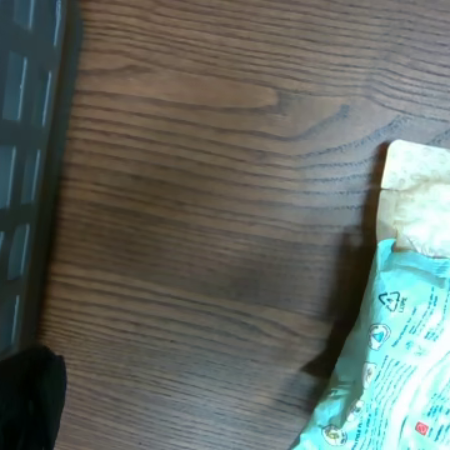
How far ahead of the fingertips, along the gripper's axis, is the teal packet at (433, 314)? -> roughly 7.4 centimetres
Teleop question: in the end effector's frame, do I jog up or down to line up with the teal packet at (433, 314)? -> down
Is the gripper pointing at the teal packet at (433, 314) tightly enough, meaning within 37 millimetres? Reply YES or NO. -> NO
